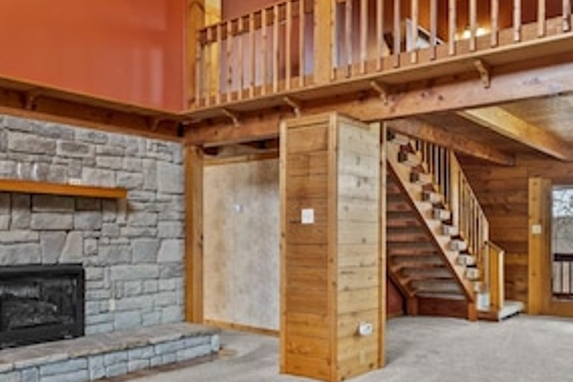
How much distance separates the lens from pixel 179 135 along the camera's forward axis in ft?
20.3

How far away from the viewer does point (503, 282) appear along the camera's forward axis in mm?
8452

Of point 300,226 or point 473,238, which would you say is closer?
point 300,226

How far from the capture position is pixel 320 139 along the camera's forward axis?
479 centimetres

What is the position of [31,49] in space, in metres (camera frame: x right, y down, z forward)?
(-2.07, -1.13, 4.82)

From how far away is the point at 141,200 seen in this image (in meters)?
5.74

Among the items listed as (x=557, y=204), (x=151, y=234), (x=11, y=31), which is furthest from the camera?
(x=557, y=204)

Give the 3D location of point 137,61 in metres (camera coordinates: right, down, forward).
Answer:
(-1.39, -1.19, 5.55)

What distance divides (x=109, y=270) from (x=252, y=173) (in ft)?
7.01

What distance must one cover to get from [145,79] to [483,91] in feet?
10.1

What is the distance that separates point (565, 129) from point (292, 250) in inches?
163

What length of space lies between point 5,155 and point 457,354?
444 cm

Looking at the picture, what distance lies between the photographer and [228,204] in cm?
709

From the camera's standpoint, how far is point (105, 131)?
5.49 metres

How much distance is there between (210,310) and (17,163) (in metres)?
3.26

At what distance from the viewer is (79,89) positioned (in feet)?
16.7

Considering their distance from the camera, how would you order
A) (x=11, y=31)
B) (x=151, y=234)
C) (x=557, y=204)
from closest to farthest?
(x=11, y=31)
(x=151, y=234)
(x=557, y=204)

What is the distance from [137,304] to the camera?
5.58 metres

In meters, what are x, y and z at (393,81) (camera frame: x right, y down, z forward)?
(0.83, -0.84, 4.61)

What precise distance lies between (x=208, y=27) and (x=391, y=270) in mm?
4150

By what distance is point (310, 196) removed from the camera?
4792mm

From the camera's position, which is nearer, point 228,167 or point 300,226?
point 300,226
